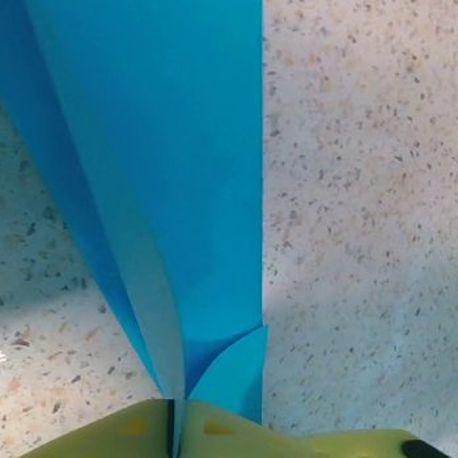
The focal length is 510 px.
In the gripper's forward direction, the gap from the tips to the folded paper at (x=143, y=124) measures 4.7 centimeters.
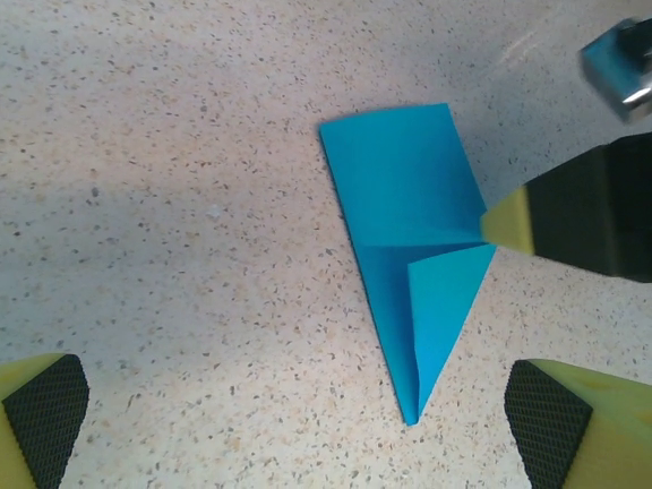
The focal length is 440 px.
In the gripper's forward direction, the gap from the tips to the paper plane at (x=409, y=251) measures 17.2 centimeters.
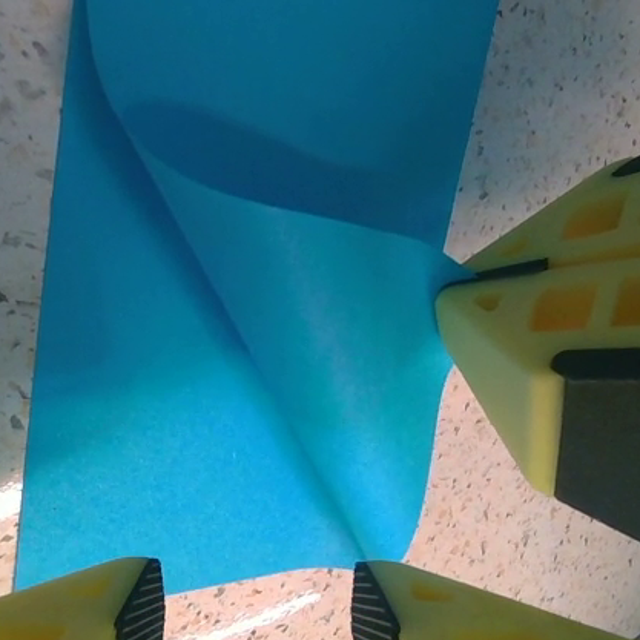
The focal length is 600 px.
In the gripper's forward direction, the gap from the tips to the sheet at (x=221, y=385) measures 4.6 centimeters.
